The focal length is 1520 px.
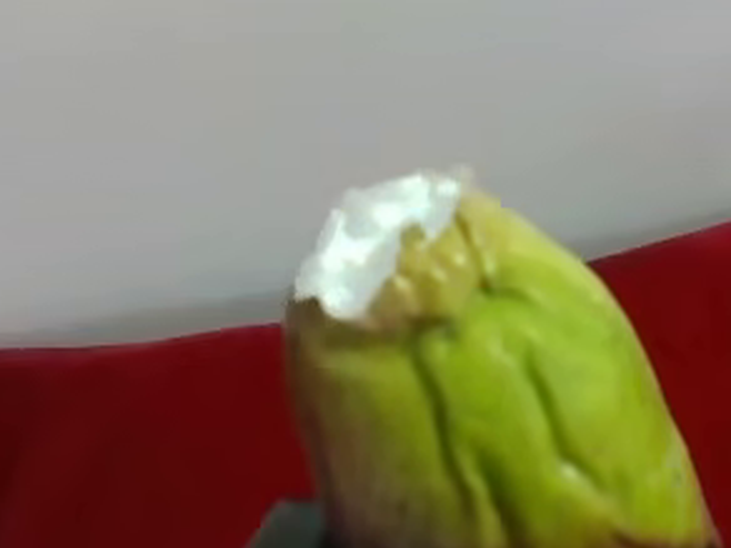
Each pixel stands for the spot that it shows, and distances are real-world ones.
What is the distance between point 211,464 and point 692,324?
15.8 centimetres

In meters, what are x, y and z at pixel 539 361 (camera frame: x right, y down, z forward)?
(0.012, 0.006, 0.102)

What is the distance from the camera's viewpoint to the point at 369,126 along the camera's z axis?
47.5 centimetres

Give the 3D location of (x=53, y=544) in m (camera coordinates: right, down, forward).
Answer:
(-0.085, 0.074, 0.433)

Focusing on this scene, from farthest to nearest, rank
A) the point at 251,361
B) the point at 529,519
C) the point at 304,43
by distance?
1. the point at 251,361
2. the point at 304,43
3. the point at 529,519

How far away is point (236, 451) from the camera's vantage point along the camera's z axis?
0.460 meters

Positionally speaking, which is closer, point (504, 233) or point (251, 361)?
point (504, 233)

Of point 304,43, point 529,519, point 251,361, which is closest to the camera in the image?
point 529,519

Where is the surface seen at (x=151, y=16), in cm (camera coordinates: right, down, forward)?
(-5.8, -7.0, 42.4)

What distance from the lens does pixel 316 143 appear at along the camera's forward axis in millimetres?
475

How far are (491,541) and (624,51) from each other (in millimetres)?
396

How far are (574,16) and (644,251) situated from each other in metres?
0.094

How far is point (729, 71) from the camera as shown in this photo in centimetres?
49.7

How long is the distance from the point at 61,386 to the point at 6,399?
1.6 centimetres

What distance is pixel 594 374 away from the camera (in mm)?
104

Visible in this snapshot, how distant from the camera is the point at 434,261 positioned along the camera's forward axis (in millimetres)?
104

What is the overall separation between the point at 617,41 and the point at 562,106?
29 millimetres

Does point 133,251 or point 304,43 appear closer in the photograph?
point 304,43

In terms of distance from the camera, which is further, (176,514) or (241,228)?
(241,228)

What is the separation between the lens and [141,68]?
0.437m

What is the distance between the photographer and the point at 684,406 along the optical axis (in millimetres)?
465

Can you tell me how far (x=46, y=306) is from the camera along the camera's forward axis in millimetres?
496

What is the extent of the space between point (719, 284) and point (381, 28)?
145 mm
